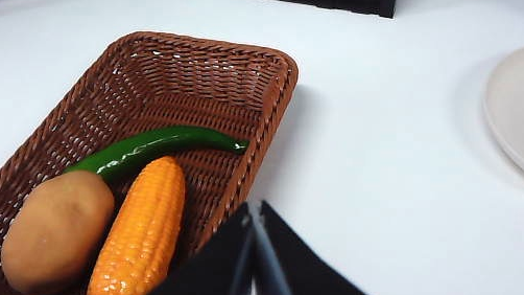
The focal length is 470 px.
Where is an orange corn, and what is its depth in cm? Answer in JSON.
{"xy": [138, 249], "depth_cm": 31.6}
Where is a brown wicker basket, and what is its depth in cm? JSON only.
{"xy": [152, 80], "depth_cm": 49.4}
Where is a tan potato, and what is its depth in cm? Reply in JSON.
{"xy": [54, 234], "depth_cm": 31.7}
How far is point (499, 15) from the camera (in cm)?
55.9
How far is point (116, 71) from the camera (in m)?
0.472
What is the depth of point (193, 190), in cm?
40.6
